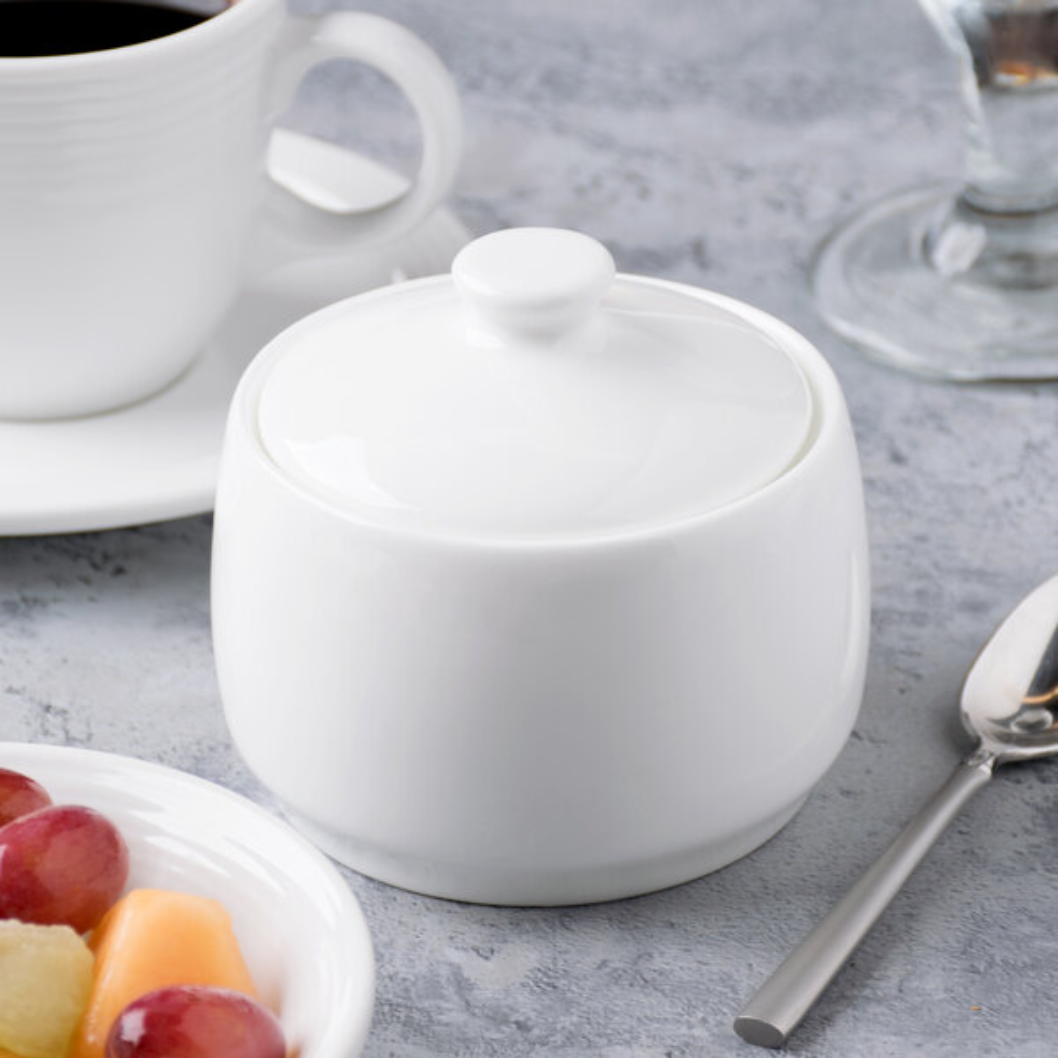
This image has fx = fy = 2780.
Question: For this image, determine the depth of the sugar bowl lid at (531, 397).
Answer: It's about 390 millimeters away.

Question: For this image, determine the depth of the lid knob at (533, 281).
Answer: It's about 394 millimeters away.

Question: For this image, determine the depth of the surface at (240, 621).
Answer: It's about 401 millimeters away.

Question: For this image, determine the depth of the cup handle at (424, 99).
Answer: It's about 535 millimeters away.

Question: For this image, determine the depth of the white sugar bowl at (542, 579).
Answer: It's about 373 millimeters away.

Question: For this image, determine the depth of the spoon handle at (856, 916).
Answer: It's about 398 millimeters away.

